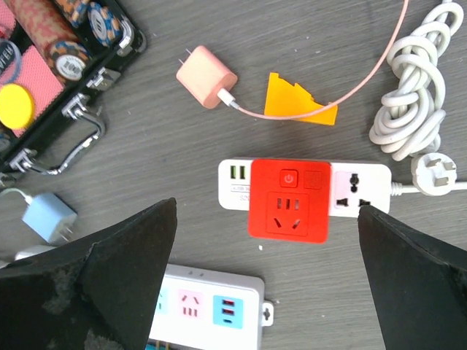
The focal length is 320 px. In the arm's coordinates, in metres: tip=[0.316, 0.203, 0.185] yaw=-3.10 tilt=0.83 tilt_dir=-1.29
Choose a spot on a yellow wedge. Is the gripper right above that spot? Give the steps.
Yellow wedge: at (299, 104)
Going straight down, the gripper lands at: (295, 190)
Error right in the image ≈ -0.008 m
Error up in the image ≈ 0.069 m
Image right, in the arm's axes = (cos(yaw), sin(yaw)) = (cos(-3.10), sin(-3.10)) = (-0.999, -0.042)
Image up, in the arm's axes = (-sin(yaw), cos(yaw)) = (0.042, -0.999)
Move = error right × image right + error up × image up = -0.008 × (-0.999, -0.042) + 0.069 × (0.042, -0.999) = (0.011, -0.069) m
New position = tip + move = (0.316, 0.203) + (0.011, -0.069) = (0.327, 0.134) m
Distance to move = √(0.011² + (-0.069)²) = 0.070 m
Lined up (within 0.02 m)? 0.070 ≥ 0.02, so no
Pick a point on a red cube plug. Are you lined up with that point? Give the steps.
Red cube plug: at (287, 198)
Going straight down, the gripper lands at: (295, 190)
Error right in the image ≈ -0.006 m
Error up in the image ≈ -0.006 m
Image right, in the arm's axes = (cos(yaw), sin(yaw)) = (cos(-3.10), sin(-3.10)) = (-0.999, -0.042)
Image up, in the arm's axes = (-sin(yaw), cos(yaw)) = (0.042, -0.999)
Move = error right × image right + error up × image up = -0.006 × (-0.999, -0.042) + (-0.006) × (0.042, -0.999) = (0.006, 0.006) m
New position = tip + move = (0.316, 0.203) + (0.006, 0.006) = (0.322, 0.209) m
Distance to move = √(0.006² + 0.006²) = 0.008 m
Lined up (within 0.02 m)? 0.008 < 0.02, so yes
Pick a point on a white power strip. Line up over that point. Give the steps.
White power strip: at (358, 186)
Going straight down, the gripper lands at: (295, 190)
Error right in the image ≈ 0.045 m
Error up in the image ≈ -0.002 m
Image right, in the arm's axes = (cos(yaw), sin(yaw)) = (cos(-3.10), sin(-3.10)) = (-0.999, -0.042)
Image up, in the arm's axes = (-sin(yaw), cos(yaw)) = (0.042, -0.999)
Move = error right × image right + error up × image up = 0.045 × (-0.999, -0.042) + (-0.002) × (0.042, -0.999) = (-0.045, 0.000) m
New position = tip + move = (0.316, 0.203) + (-0.045, 0.000) = (0.271, 0.203) m
Distance to move = √((-0.045)² + 0.000²) = 0.045 m
Lined up to begin with (within 0.02 m)? 0.045 ≥ 0.02, so no
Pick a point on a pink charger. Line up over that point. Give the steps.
Pink charger: at (206, 76)
Going straight down, the gripper lands at: (295, 190)
Error right in the image ≈ -0.097 m
Error up in the image ≈ 0.097 m
Image right, in the arm's axes = (cos(yaw), sin(yaw)) = (cos(-3.10), sin(-3.10)) = (-0.999, -0.042)
Image up, in the arm's axes = (-sin(yaw), cos(yaw)) = (0.042, -0.999)
Move = error right × image right + error up × image up = -0.097 × (-0.999, -0.042) + 0.097 × (0.042, -0.999) = (0.101, -0.093) m
New position = tip + move = (0.316, 0.203) + (0.101, -0.093) = (0.417, 0.110) m
Distance to move = √(0.101² + (-0.093)²) = 0.137 m
Lined up to begin with (within 0.02 m)? 0.137 ≥ 0.02, so no
